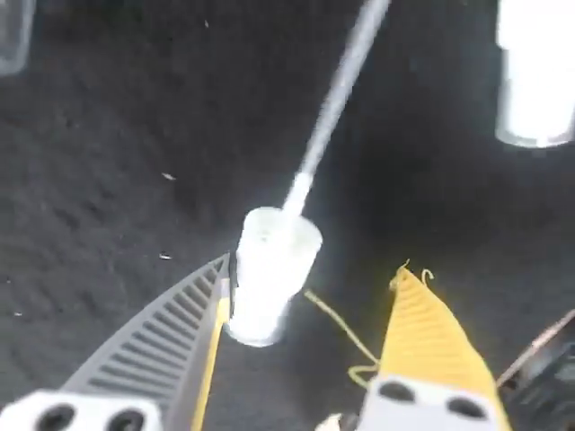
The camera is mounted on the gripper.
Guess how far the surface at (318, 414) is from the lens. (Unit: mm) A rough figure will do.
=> 171 mm
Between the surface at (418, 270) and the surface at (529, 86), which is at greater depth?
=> the surface at (418, 270)
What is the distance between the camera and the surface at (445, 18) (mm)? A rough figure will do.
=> 115 mm
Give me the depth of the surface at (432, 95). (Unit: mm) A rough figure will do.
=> 123 mm
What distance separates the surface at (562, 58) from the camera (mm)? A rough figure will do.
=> 103 mm
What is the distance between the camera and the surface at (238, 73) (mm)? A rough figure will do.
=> 120 mm
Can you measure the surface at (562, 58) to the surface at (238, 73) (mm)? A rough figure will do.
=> 85 mm
